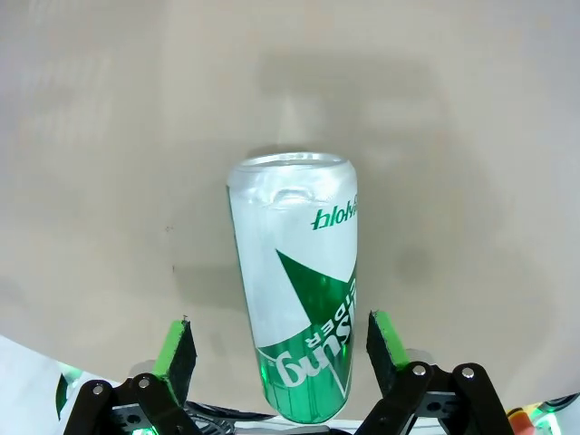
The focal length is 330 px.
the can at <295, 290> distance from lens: 11.8 centimeters
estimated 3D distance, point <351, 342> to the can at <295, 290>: 4.0 centimeters
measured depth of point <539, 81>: 12.4 centimeters
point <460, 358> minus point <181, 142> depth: 3.6 centimeters
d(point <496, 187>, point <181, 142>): 16.6 centimeters
